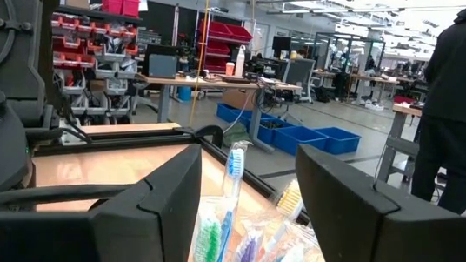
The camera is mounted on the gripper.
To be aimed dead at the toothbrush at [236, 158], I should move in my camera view down.
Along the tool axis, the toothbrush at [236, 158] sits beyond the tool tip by 6.4 inches.
